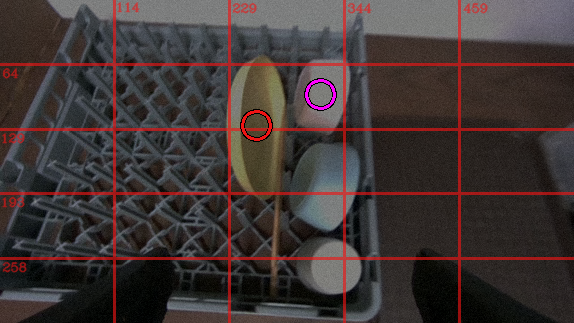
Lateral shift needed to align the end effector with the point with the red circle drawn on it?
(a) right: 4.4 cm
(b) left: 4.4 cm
(b)
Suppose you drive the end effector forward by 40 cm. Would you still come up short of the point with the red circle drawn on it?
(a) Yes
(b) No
(b)
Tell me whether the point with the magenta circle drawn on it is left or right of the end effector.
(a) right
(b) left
(a)
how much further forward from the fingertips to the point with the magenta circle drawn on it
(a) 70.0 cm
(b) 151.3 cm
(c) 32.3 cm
(c)
